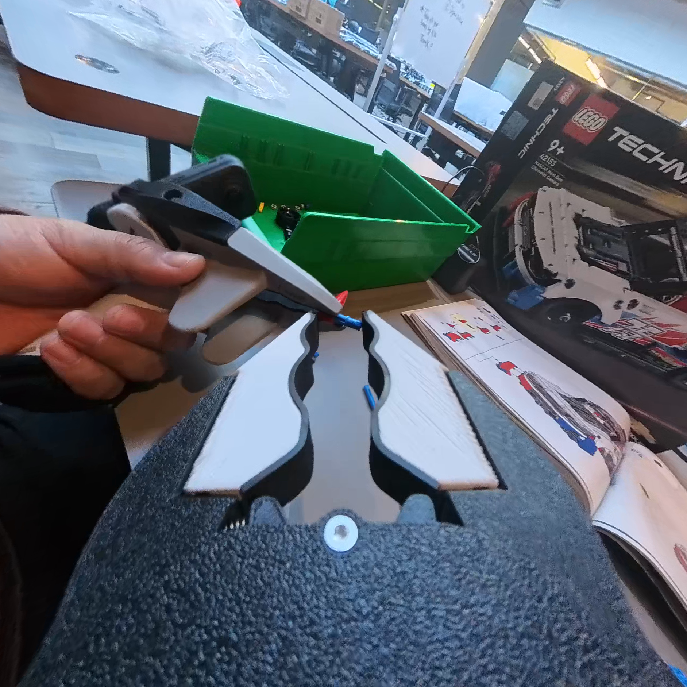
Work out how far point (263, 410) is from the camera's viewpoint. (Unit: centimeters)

Around 8.1 centimeters.

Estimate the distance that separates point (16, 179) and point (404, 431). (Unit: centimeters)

Roughly 187.1 centimeters in a straight line.

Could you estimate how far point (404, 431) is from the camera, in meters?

0.076 meters, roughly.

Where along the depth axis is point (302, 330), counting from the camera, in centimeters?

The depth is 11.8 centimeters.

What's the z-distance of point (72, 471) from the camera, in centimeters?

That's 24.2 centimeters.

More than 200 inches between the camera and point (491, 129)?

no

